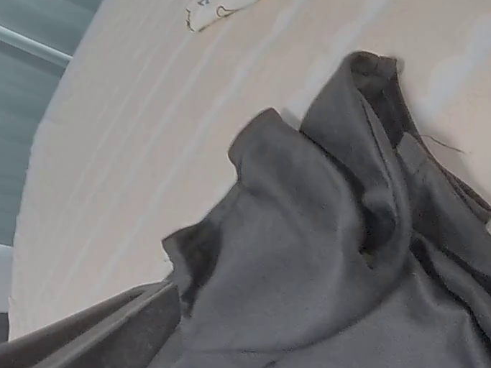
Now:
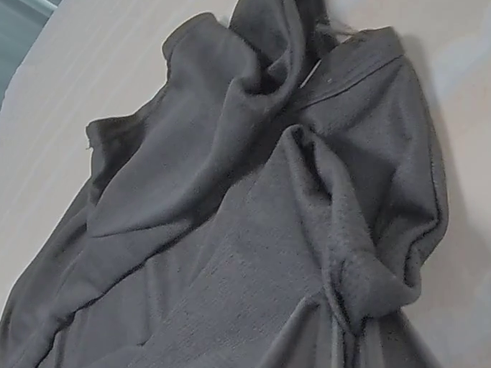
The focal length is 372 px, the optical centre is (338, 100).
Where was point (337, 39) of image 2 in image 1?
[431, 152]
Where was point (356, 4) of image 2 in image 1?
[443, 112]
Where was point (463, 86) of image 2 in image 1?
out of view
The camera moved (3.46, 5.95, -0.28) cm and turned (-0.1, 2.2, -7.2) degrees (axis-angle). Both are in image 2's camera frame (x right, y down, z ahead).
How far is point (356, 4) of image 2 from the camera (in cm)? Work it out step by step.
In image 1: (443, 112)
Lens distortion: small
Corrected for the turn = (443, 112) rotated by (0.1, -2.2, 7.2) degrees = (426, 123)
Disparity in y = 123 − 4 = 119 px
Pixels from centre = 123 − 100 = 23 px
Depth = (focal length × move down − pixels from centre × move ahead) / disparity = (372 × 5.95 − 23 × (-0.28)) / 119 = (2213.4 − (-6.44)) / 119 = 2219.84 / 119 = 18.7 cm
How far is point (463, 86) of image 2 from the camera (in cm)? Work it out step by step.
In image 1: out of view, so can't triangulate
Estimated depth ≈ 13.0 cm
